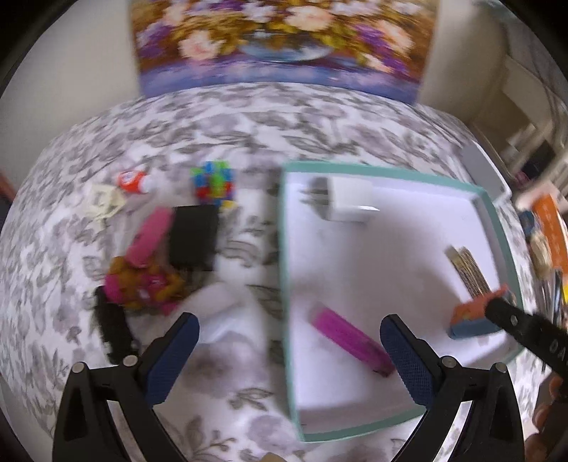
[INFO] sensor-to-point column 201, row 143 distance: 238 mm
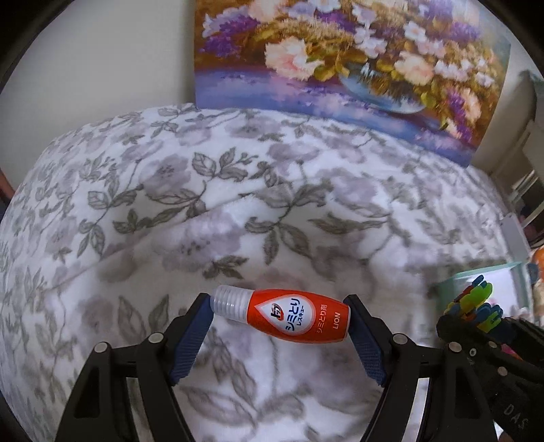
[INFO] sensor-to-point column 328, row 292 distance: 162 mm
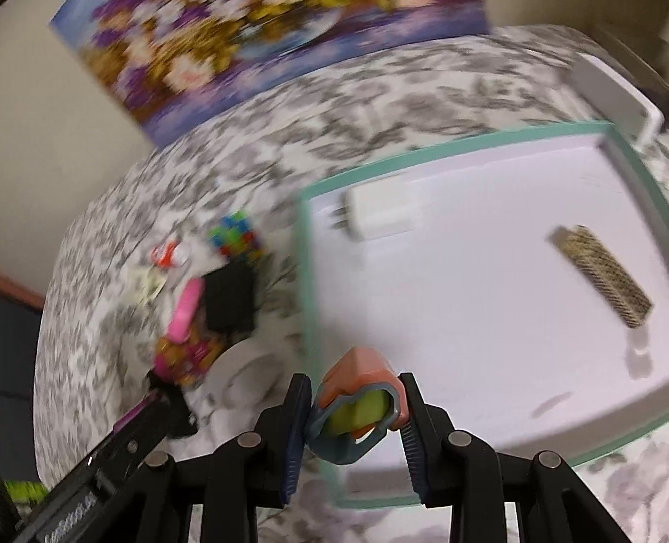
[INFO] sensor-to-point column 566, row 302 distance: 159 mm
